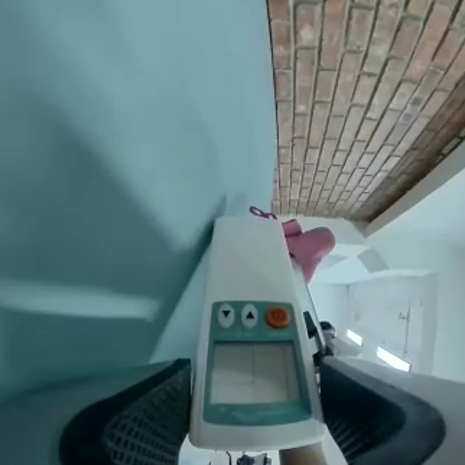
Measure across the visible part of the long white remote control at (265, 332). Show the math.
Real size: about 4.8 cm
Endpoints: (200, 331), (306, 334)
Apparent size = sqrt((306 - 200)^2 + (334 - 331)^2) = 106 px
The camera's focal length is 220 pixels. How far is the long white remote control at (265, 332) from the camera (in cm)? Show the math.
Distance = focal length * real size / apparent size = 220 * 4.8 / 106 = 10.0 cm
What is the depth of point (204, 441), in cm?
6.7
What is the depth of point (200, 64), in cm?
12.8
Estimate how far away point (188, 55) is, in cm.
11.2
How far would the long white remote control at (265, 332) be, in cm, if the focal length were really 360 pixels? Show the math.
Distance = focal length * real size / apparent size = 360 * 4.8 / 106 = 16.3 cm
